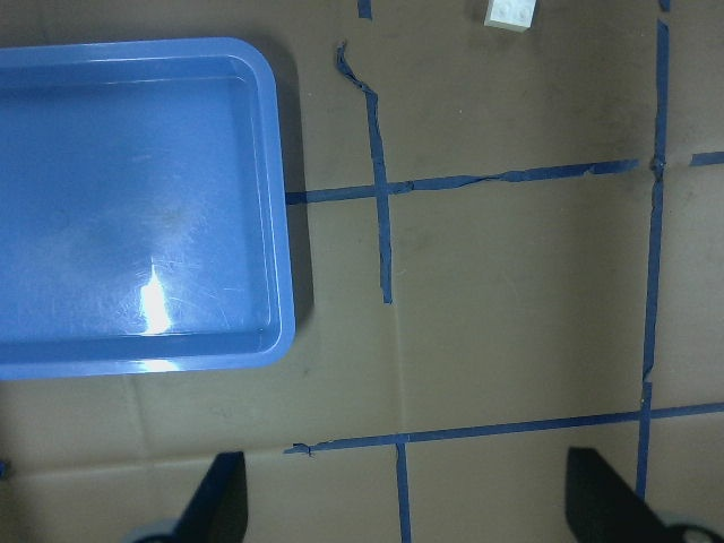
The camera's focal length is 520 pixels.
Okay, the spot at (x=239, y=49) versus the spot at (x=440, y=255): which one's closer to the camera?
The spot at (x=239, y=49)

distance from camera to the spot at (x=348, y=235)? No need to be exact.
453 mm

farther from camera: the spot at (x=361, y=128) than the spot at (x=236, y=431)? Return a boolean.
False

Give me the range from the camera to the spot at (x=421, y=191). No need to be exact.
446 mm

